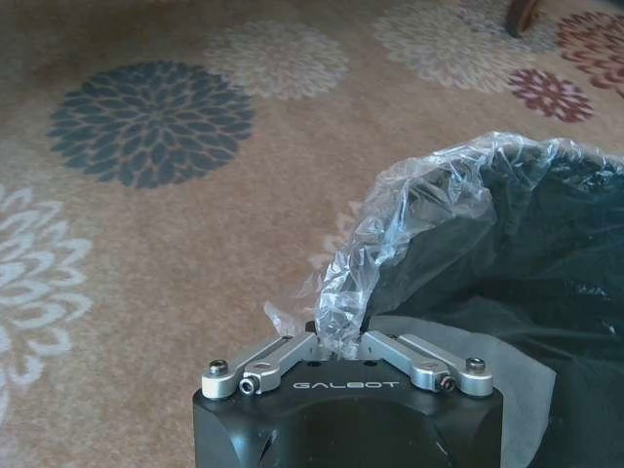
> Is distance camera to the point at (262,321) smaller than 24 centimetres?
nope
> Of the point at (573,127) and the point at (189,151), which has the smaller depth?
the point at (189,151)
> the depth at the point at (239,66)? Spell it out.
eighty-six centimetres
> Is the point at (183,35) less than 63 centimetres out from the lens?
nope
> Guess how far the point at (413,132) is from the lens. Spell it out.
eighty centimetres
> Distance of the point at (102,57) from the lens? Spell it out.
eighty-three centimetres
